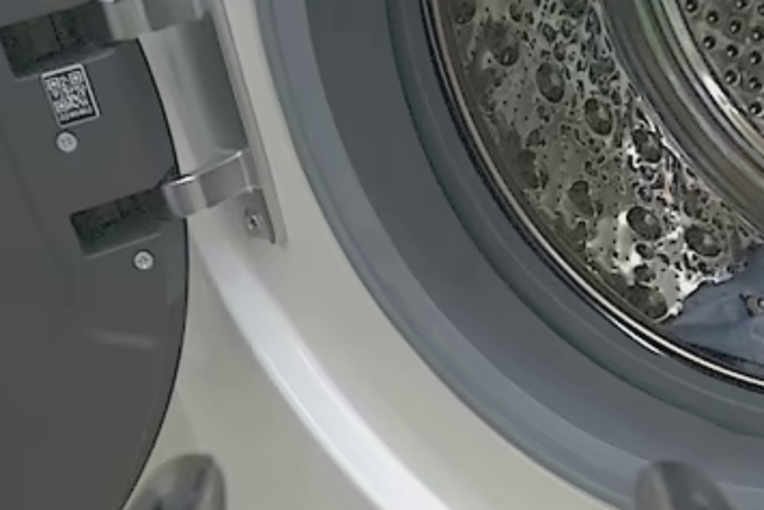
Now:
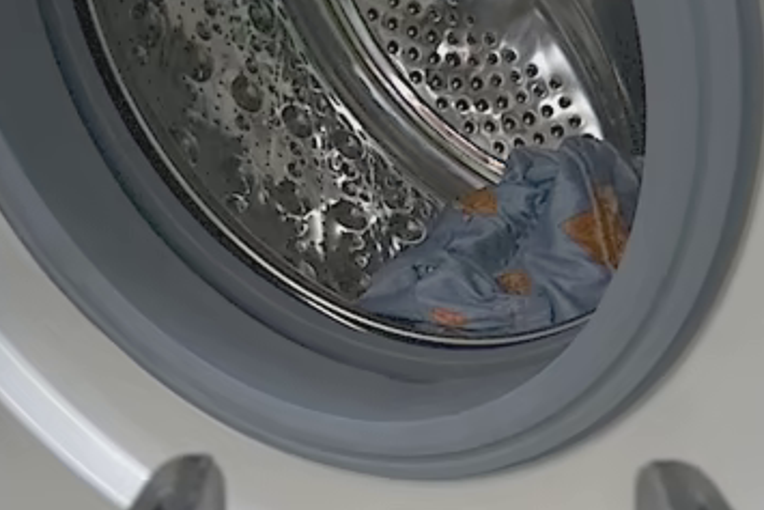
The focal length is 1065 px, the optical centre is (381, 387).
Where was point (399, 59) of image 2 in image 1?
[714, 56]
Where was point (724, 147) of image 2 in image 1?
out of view
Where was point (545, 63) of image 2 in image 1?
out of view
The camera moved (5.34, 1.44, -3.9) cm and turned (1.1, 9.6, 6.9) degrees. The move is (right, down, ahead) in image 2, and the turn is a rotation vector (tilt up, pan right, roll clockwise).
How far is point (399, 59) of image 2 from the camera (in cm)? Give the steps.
Match in image 1: (714, 56)
Lens distortion: small
Without the rotation = (714, 56) rotated by (-1.1, -9.6, -6.9) degrees = (487, 63)
Parallax in x = 487 - 399 = 88 px
Pixels from centre = 487 - 381 = 106 px
Depth = (focal length · move right - pixels from centre · move ahead) / parallax = (1065 · 5.34 - 106 · (-3.9)) / 88 = (5687.1 - (-413.4)) / 88 = 6100.5 / 88 = 69.3 cm
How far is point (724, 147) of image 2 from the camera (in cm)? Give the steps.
Match in image 1: out of view, so can't triangulate
Depth ≈ 26.4 cm
